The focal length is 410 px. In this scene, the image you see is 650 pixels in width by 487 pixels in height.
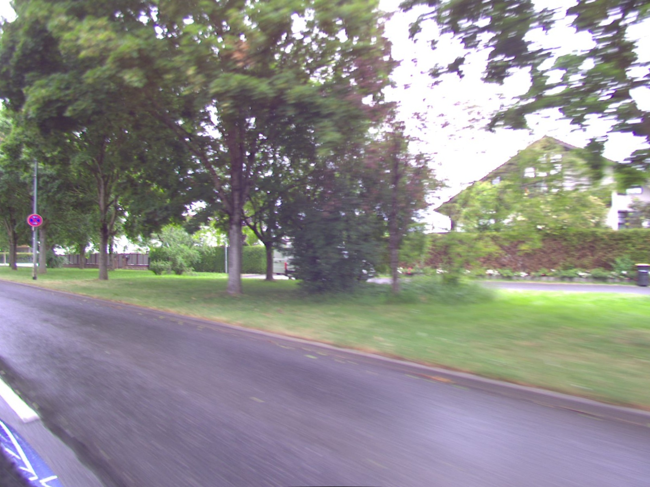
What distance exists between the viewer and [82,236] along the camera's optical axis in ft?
95.6

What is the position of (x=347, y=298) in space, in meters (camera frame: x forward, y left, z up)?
(10.90, -0.60, -1.45)

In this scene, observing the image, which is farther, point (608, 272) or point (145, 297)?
point (608, 272)

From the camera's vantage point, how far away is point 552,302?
505 inches

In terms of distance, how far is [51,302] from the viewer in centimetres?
1336

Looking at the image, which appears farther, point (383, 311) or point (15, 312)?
point (15, 312)

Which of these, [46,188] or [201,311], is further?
[46,188]

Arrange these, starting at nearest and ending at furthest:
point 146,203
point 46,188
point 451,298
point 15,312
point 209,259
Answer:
point 451,298 → point 15,312 → point 146,203 → point 46,188 → point 209,259

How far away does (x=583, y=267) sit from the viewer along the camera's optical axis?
22.6 metres

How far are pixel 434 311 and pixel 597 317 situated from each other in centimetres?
350

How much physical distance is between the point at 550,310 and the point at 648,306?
337 cm

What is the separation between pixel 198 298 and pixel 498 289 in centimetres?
952

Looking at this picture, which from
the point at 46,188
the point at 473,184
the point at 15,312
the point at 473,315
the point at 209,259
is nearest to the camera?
the point at 473,315

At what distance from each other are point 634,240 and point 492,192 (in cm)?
1498

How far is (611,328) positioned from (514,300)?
615cm

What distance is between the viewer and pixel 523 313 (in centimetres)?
953

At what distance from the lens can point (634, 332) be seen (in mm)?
6618

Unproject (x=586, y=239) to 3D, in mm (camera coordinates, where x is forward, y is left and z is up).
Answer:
(22501, -14826, 235)

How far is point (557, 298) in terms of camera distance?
1389 cm

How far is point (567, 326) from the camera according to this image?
7438 mm

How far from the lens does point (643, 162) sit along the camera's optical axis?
6.68m

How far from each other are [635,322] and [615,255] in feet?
54.2

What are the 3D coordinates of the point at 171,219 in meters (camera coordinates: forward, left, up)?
(13.86, 5.19, 0.79)
